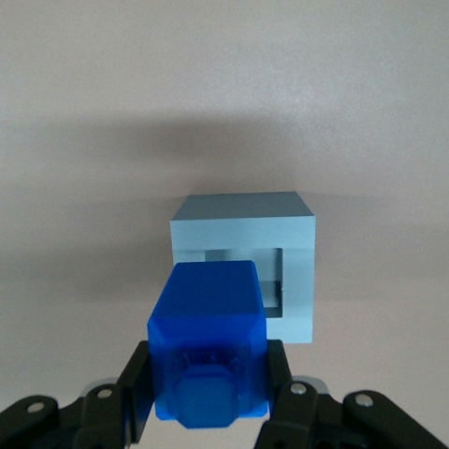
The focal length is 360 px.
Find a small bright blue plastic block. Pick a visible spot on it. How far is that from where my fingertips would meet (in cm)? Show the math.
Where the fingertips would meet: at (213, 349), depth ≈ 15.5 cm
Small bright blue plastic block: at (207, 342), depth ≈ 14.1 cm
Forward = object depth - fingertip depth = 14.1 - 15.5 = -1.4 cm
Right of the fingertips ≈ -0.2 cm
Down from the fingertips ≈ -0.7 cm
Distance = √(forward² + right² + down²) = √((-1.4)² + (-0.2)² + (-0.7)²) = 1.6 cm
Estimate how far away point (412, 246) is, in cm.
31.2
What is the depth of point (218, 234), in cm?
22.8
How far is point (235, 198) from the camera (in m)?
0.284
